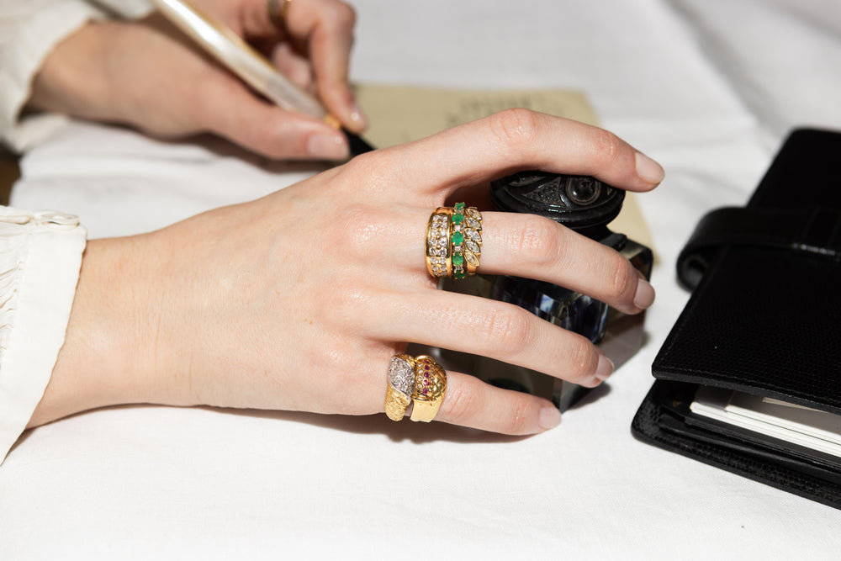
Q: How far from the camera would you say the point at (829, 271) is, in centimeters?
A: Around 30.6 centimeters.
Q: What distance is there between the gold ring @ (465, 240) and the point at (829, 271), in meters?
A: Around 0.112 meters.
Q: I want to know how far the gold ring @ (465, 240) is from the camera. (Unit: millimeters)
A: Around 277 millimeters.
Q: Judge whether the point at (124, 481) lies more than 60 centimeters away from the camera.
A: No.
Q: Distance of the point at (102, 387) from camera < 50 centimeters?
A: Yes.
